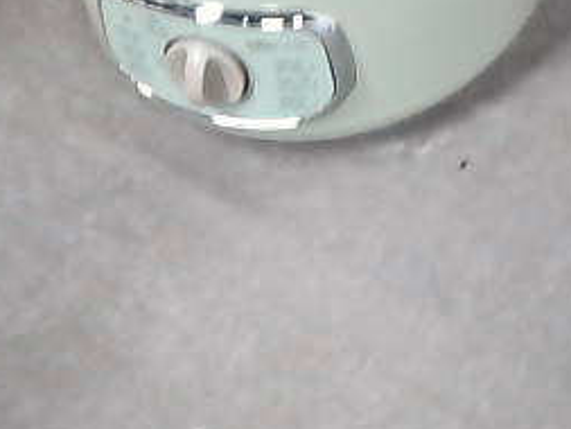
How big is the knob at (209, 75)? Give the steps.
Physical size: about 3.9 cm
Opposite edges: (173, 40), (236, 102)
Size in pixels = sqrt((236 - 173)^2 + (102 - 40)^2) = 88 px
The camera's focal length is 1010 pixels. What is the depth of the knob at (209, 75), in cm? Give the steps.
Depth = focal length * physical size / size in pixels = 1010 * 3.9 / 88 = 44.8 cm
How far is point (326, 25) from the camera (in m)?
0.416
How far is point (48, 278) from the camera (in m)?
0.514
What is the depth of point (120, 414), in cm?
47.5
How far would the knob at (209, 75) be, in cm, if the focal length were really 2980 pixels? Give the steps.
Depth = focal length * physical size / size in pixels = 2980 * 3.9 / 88 = 132.1 cm
